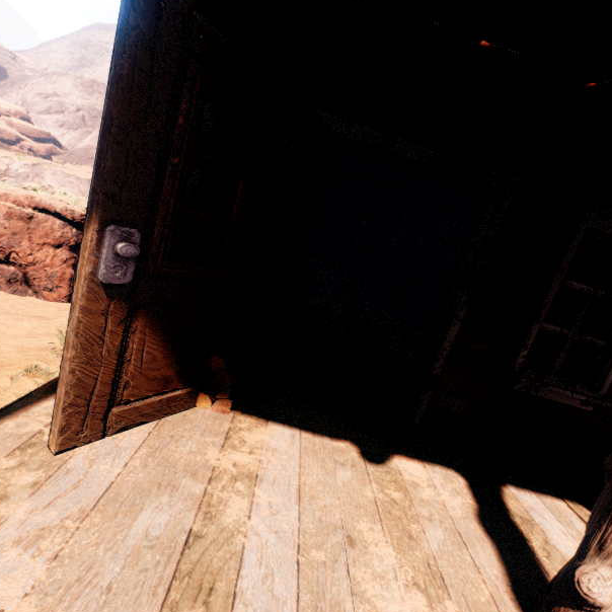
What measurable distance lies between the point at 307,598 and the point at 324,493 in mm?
599

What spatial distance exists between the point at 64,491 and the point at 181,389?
82cm

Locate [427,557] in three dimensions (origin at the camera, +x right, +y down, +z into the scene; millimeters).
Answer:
(639, 1329, 1720)

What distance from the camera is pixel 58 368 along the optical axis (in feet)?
12.6

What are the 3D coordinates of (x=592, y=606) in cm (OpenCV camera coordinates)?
(115, 121, 131)

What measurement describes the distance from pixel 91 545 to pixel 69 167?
3832 cm

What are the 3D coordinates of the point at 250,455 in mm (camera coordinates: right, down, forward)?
(-348, 944, 2060)

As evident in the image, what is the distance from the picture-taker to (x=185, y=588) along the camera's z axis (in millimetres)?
1263

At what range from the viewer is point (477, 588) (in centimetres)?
164

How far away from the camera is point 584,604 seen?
133cm

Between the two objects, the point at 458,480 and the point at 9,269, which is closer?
the point at 458,480

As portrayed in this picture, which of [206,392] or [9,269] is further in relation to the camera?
[9,269]

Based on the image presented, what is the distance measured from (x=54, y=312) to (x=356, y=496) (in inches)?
208

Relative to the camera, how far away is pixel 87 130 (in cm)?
4766

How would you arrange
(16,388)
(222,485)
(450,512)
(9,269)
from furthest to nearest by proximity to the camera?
1. (9,269)
2. (16,388)
3. (450,512)
4. (222,485)

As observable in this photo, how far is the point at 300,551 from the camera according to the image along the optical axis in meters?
1.56

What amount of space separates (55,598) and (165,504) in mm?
484

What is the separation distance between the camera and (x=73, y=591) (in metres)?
1.16

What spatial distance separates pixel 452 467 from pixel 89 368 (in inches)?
104

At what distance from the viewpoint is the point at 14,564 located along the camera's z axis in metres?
1.18

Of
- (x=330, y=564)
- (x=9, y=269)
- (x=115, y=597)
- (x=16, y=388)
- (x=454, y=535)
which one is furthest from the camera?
(x=9, y=269)

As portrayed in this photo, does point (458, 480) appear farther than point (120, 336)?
Yes

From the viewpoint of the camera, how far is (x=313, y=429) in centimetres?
256
